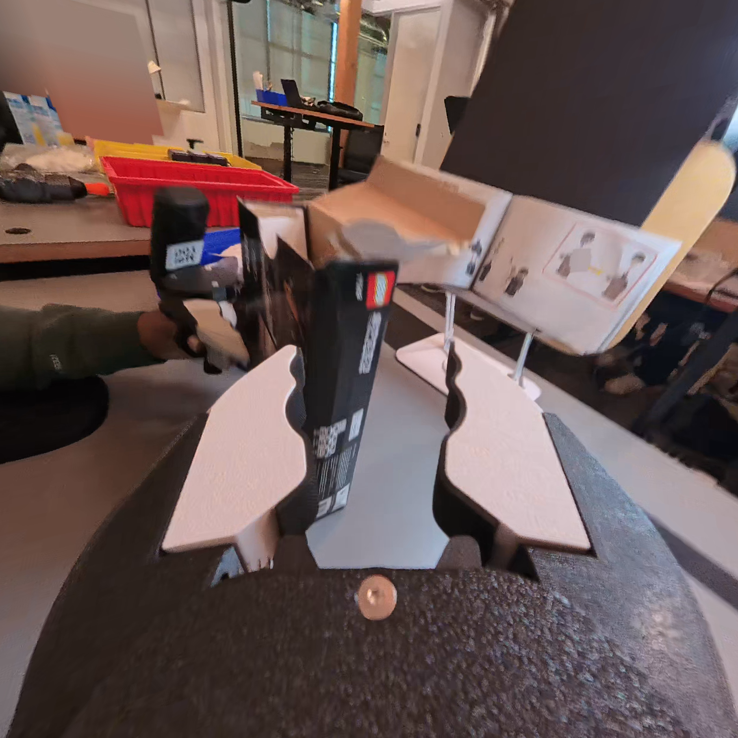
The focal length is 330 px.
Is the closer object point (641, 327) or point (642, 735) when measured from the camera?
point (642, 735)

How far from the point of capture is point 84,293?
2.012ft

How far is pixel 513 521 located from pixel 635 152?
1.503ft

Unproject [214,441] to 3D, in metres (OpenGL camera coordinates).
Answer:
(-0.038, -0.018, -0.083)

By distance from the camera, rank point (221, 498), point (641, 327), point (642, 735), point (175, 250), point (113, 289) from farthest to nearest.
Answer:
1. point (641, 327)
2. point (113, 289)
3. point (175, 250)
4. point (221, 498)
5. point (642, 735)

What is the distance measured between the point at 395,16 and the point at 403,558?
6.611 meters

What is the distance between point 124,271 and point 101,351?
0.456 m

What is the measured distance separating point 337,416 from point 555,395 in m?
0.481

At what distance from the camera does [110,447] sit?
36.7cm

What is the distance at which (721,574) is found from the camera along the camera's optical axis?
1.117ft

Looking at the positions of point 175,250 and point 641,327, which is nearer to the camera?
point 175,250

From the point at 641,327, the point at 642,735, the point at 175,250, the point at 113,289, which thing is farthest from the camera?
the point at 641,327

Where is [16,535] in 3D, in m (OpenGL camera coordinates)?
(-0.300, -0.142, -0.288)

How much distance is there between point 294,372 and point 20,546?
1.142ft

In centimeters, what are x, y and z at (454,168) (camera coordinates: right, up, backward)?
(12.6, 29.4, -47.6)

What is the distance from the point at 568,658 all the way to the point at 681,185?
45.6 centimetres

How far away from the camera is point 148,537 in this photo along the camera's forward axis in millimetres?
62

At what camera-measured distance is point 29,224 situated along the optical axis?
677 mm

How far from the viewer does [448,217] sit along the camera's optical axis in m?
0.213

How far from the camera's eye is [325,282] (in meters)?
0.168

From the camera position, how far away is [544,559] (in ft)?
0.189

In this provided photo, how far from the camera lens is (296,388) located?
4.05 inches

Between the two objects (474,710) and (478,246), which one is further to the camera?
(478,246)
